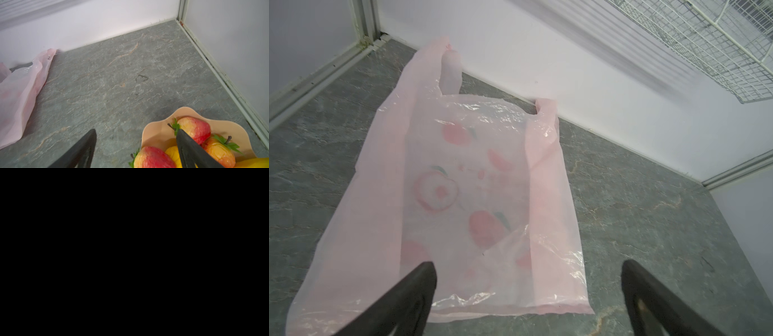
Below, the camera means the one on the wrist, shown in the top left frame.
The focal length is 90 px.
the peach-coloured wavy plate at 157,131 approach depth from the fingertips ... 8.7 centimetres
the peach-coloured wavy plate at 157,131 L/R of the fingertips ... right
